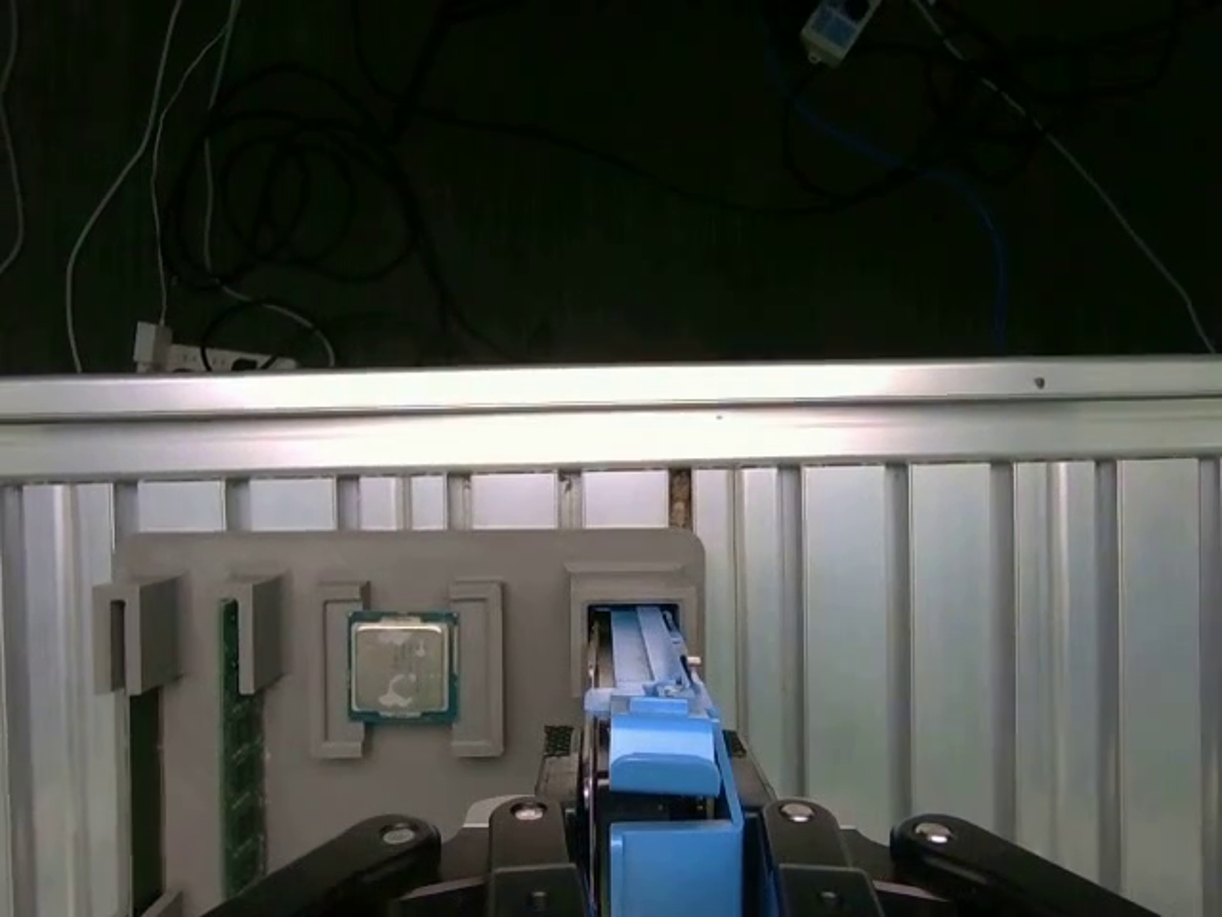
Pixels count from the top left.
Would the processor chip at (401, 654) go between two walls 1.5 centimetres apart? no
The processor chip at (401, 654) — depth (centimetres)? 25.3
